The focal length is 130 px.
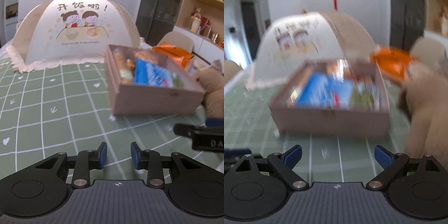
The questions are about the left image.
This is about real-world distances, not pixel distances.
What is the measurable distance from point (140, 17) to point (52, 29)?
6.088 ft

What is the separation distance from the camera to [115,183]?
0.06 meters

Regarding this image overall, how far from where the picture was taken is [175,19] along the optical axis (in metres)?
1.06

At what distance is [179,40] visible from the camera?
1.01 metres

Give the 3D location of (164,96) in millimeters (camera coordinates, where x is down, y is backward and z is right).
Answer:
(-27, -210, 92)

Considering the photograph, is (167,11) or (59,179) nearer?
(59,179)

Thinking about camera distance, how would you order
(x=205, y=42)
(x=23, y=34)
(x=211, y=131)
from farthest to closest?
(x=205, y=42)
(x=23, y=34)
(x=211, y=131)

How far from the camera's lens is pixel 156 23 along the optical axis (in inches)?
52.27

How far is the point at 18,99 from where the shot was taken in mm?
219

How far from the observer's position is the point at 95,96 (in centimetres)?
25.3

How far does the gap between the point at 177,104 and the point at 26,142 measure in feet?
0.90

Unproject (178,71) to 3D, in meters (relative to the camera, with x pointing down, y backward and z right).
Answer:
(-0.113, -0.308, 0.182)

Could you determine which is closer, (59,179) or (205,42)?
(59,179)

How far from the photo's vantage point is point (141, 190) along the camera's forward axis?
0.176 ft

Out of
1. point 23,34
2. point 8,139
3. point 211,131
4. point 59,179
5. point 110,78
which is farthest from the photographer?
point 23,34

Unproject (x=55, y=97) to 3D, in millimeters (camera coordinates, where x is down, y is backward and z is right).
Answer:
(-28, -237, -113)

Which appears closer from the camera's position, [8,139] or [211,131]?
[211,131]

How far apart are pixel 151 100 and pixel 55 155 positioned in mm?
174

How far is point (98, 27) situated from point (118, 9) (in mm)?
119

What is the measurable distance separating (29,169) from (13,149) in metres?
0.13

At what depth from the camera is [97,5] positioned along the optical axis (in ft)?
1.09

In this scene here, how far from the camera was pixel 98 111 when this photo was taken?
0.23m

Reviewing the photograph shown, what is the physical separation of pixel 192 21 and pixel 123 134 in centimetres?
148.7
